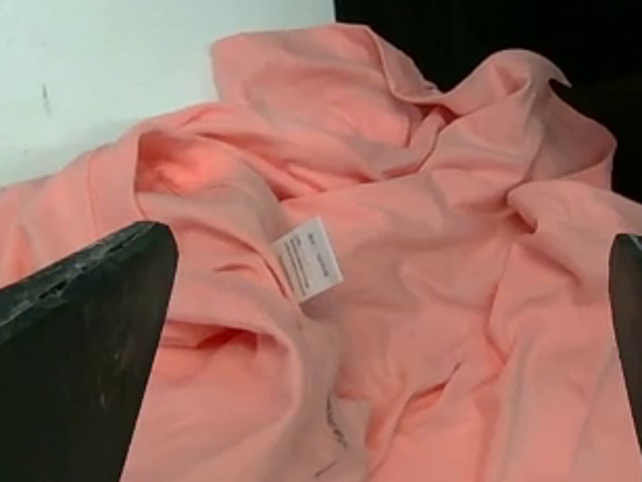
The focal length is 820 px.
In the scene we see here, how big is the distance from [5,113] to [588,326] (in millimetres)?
295

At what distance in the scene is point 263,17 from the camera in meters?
0.47

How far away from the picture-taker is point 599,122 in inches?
16.37

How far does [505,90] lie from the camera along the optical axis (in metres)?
0.42

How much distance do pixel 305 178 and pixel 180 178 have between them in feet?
0.18

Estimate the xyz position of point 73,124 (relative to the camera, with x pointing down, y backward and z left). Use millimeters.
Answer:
(-58, -412, 120)

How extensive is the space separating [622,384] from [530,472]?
6.8 cm

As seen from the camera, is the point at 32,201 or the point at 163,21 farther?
the point at 163,21

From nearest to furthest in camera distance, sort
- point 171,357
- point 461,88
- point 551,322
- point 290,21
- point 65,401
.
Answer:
point 65,401 → point 171,357 → point 551,322 → point 461,88 → point 290,21

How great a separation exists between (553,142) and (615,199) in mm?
49

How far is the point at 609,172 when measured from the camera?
40.9cm

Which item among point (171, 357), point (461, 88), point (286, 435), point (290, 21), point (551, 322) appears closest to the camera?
point (286, 435)

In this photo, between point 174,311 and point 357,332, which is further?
point 357,332

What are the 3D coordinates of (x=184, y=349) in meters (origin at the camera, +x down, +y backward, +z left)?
(0.037, -0.294, 0.046)

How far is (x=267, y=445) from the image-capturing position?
0.26 metres

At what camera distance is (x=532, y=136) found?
0.41 m

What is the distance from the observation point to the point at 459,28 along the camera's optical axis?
0.45 metres

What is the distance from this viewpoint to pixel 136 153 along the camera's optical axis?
1.071ft

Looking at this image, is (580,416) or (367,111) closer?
(580,416)

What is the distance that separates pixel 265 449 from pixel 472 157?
0.20 meters

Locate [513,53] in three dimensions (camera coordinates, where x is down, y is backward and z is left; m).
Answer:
(-0.099, -0.419, -0.102)

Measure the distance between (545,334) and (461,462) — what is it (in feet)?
0.22

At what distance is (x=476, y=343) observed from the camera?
38.7 cm
